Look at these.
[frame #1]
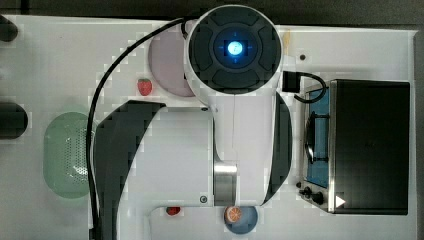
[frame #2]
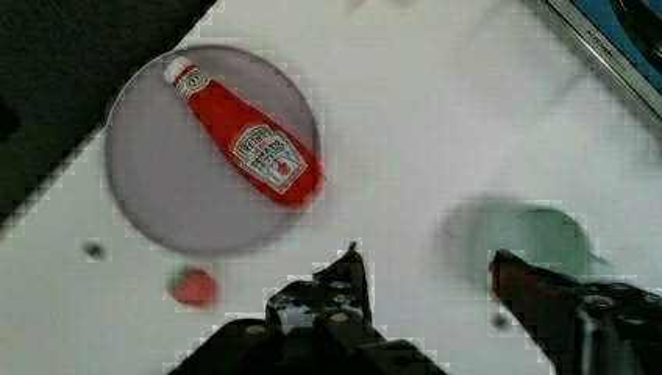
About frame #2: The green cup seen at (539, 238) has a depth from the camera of 606 millimeters.
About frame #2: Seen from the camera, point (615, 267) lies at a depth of 611 millimeters.
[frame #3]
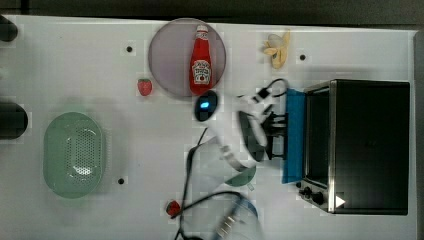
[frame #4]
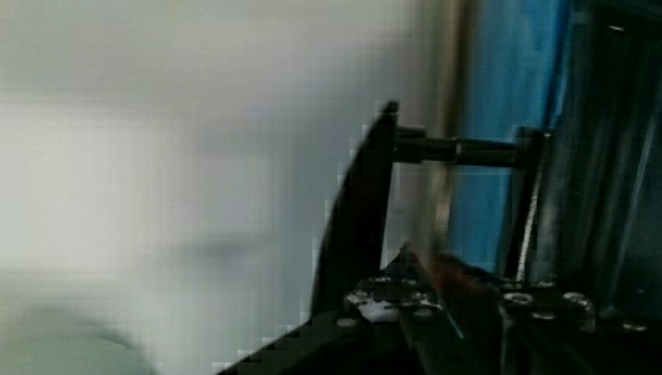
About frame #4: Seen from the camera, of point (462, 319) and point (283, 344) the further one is point (462, 319).
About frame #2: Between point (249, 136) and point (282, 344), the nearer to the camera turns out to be point (282, 344).
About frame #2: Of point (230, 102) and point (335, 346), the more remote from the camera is point (230, 102).
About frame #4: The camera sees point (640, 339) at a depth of 105 millimeters.
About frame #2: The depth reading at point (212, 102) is 545 millimeters.
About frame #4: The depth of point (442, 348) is 91 millimeters.
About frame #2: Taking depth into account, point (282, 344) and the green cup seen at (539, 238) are 564 millimeters apart.
